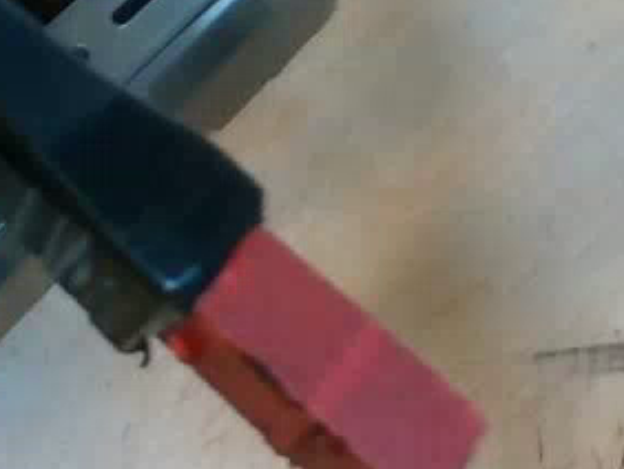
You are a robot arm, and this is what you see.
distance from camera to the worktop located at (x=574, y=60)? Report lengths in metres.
The camera is 0.51 metres from the worktop located at (x=574, y=60).

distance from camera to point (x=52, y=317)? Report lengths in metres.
The camera is 0.39 metres from point (x=52, y=317).

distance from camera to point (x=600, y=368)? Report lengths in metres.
The camera is 0.45 metres from point (x=600, y=368).

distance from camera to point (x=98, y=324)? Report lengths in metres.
The camera is 0.20 metres from point (x=98, y=324).

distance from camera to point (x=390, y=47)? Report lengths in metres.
The camera is 0.48 metres from point (x=390, y=47).

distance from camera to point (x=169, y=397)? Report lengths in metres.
The camera is 0.39 metres from point (x=169, y=397).

